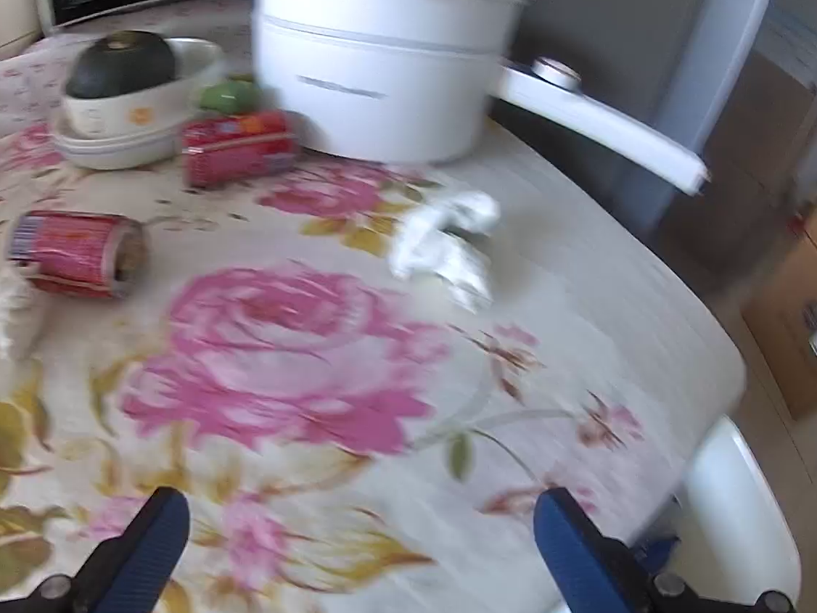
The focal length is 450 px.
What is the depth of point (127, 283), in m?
0.24
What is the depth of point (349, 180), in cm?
33.1
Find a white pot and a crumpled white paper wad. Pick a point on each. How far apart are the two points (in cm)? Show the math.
White pot: pixel (380, 96), depth ≈ 27.9 cm
Crumpled white paper wad: pixel (449, 245), depth ≈ 25.0 cm
Gap in the image plane ≈ 13.0 cm
Depth gap = 27.9 - 25.0 = 2.9 cm
Distance = √(gap in the image plane² + depth gap²) = √(13.0² + 2.9²) = 13.3 cm
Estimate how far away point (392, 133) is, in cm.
30.9
